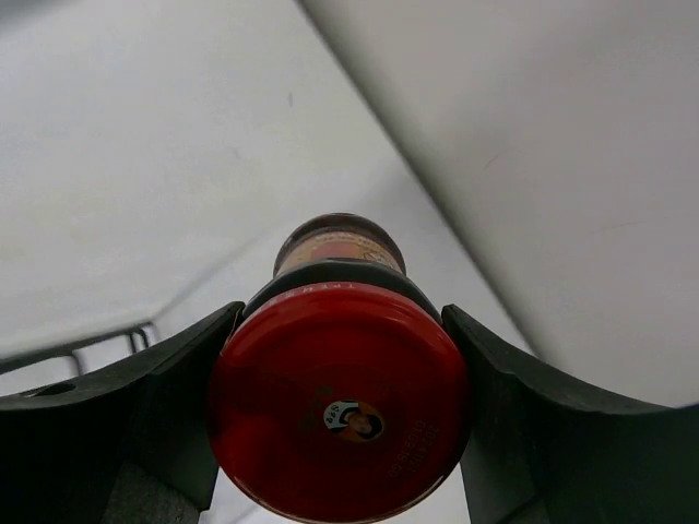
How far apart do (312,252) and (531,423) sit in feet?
0.28

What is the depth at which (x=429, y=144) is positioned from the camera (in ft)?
1.28

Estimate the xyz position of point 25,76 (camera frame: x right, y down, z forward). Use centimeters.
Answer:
(-28.6, -15.6, 36.4)

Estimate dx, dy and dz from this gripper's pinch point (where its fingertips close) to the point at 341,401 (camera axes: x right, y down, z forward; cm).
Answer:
(0.2, 1.4, -5.0)

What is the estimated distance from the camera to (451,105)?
1.161ft

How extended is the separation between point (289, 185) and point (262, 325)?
1.045 ft

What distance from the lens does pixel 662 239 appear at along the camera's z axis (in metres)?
0.29

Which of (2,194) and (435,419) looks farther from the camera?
(2,194)

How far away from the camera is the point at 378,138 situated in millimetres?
421

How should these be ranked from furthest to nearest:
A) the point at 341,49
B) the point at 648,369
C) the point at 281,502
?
the point at 341,49
the point at 648,369
the point at 281,502

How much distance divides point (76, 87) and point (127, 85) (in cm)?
4.1

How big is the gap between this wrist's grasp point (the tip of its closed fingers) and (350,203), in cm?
27.1

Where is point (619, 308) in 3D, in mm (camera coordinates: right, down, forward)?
(210, 40, 342)

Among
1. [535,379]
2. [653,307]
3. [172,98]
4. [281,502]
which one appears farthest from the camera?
[172,98]

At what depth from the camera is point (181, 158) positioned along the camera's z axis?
0.38 metres

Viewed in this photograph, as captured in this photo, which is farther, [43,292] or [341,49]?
[341,49]

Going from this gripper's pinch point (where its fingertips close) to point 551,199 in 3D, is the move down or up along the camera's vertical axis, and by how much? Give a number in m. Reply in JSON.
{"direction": "up", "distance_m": 0.066}

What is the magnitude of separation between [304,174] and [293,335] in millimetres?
326

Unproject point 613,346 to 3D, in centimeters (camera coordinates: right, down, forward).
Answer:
(21.8, 7.5, 36.5)

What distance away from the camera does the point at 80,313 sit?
0.36 m

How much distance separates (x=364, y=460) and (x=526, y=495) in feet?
0.14

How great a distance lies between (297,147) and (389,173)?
91 millimetres

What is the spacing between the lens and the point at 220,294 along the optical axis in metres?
0.38

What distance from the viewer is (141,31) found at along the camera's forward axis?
15.15 inches

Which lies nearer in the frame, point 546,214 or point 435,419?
point 435,419

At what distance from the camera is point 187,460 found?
100mm

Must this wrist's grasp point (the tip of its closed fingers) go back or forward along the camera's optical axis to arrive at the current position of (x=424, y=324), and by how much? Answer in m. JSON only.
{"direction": "back", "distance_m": 0.050}
